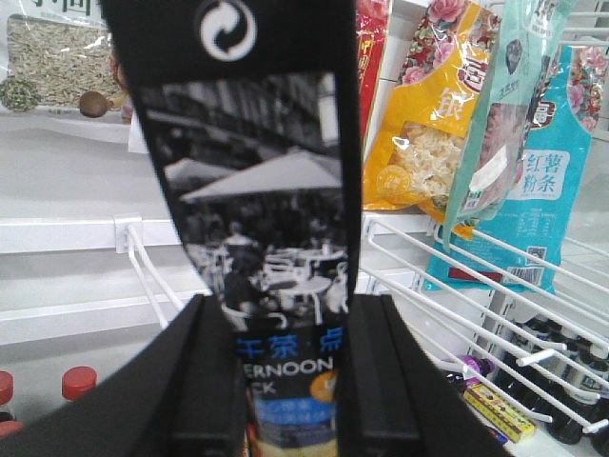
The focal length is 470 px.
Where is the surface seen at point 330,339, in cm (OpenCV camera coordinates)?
(0.7, 2.6, 9.3)

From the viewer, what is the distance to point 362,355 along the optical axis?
91 mm

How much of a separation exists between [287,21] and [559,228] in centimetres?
74.9

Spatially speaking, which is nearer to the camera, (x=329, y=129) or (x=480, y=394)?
(x=329, y=129)

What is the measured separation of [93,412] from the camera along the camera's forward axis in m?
0.07

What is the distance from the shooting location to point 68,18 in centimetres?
35.8

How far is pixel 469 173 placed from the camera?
0.937 feet

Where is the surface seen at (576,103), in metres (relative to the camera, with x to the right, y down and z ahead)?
(0.384, -0.144, 0.643)

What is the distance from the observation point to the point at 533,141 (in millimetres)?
646

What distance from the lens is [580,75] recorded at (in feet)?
2.08

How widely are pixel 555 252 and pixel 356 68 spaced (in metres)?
0.76

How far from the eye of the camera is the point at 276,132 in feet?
0.23

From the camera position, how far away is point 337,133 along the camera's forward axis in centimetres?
6.9

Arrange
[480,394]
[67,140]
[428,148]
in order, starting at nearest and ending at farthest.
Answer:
[67,140] → [428,148] → [480,394]

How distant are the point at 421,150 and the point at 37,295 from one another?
0.47 m

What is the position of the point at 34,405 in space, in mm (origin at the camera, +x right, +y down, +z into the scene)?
(-277, 210, 509)

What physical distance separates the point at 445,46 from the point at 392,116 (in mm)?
104

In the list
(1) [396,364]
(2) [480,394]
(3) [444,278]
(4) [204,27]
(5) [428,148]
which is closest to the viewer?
(4) [204,27]

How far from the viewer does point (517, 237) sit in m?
0.69

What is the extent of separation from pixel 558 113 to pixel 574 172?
0.299 ft

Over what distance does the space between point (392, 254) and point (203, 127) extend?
2.251 feet

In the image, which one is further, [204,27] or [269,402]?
[269,402]

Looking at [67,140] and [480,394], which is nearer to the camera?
[67,140]
